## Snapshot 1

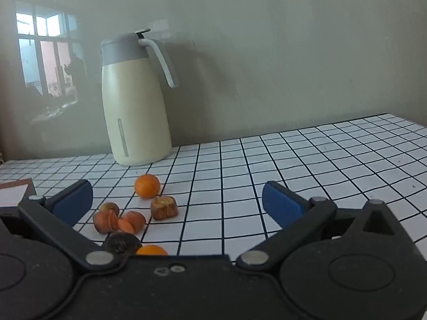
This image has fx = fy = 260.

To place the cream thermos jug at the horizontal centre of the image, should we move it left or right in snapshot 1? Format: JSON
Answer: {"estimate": "right"}
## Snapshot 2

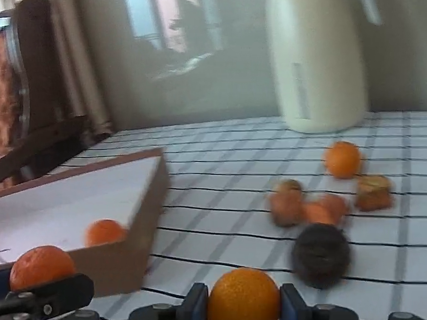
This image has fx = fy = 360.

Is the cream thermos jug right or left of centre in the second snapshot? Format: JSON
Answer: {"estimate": "right"}
